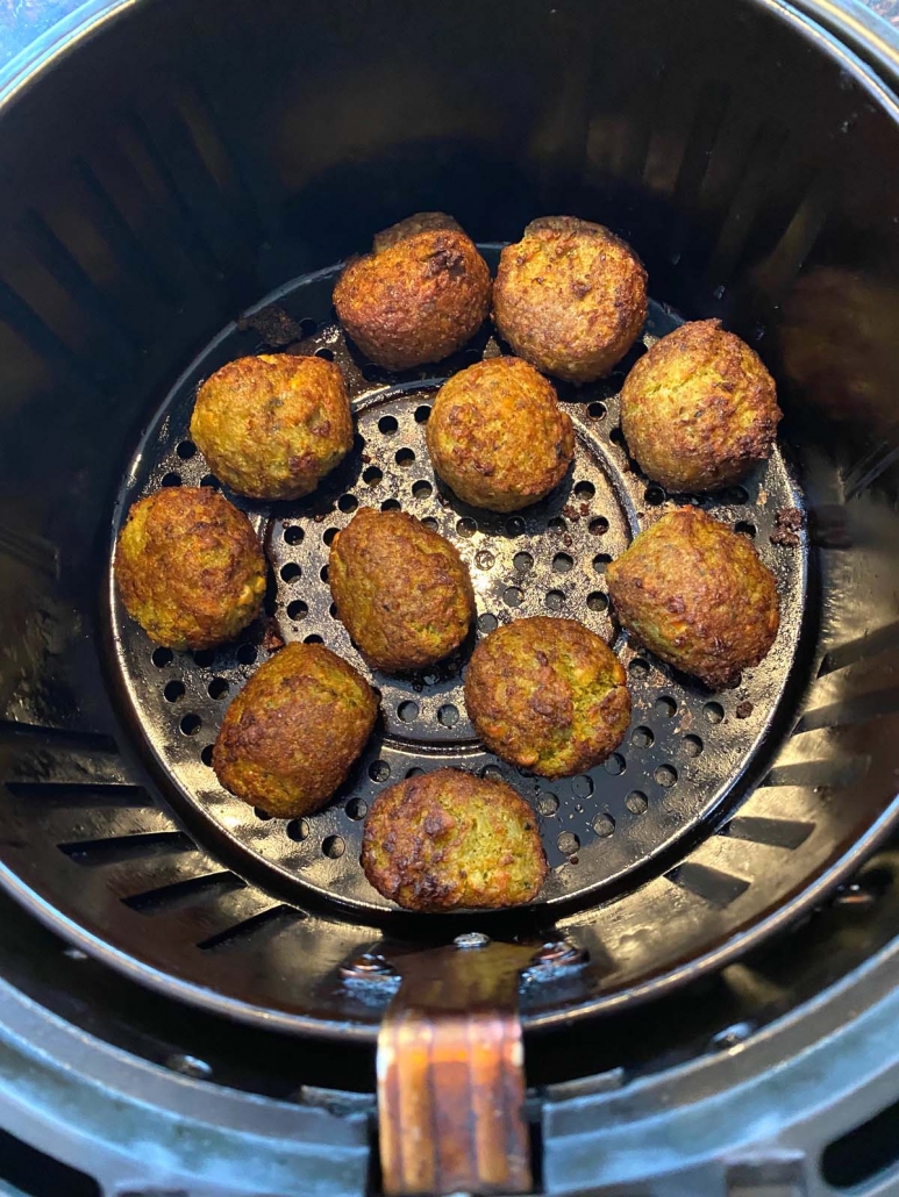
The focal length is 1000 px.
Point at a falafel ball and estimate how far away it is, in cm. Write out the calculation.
Pixel: (452, 843)
Endpoints: (365, 833), (543, 854)
Size in the image = √((543 - 365)² + (854 - 833)²) = 179 px
Real size ≈ 4.5 cm
Depth = focal length × real size / size in the image = 1000 × 4.5 / 179 = 25.1 cm
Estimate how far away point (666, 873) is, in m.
0.274
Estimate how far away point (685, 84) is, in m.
0.252
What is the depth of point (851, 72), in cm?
22.1
